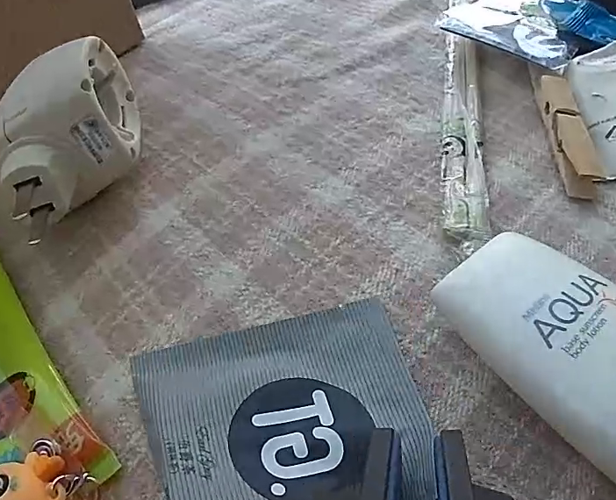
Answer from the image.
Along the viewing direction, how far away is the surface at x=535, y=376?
11.8cm.
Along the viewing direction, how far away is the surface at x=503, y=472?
12.1cm.
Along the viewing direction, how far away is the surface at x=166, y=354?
15.5cm.
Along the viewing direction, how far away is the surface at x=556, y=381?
11.4cm.
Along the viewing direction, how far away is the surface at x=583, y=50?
21.4cm.
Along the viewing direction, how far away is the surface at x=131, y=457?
13.7cm.
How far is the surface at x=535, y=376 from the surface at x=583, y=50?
17.2cm.
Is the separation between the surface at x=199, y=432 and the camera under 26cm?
Yes.
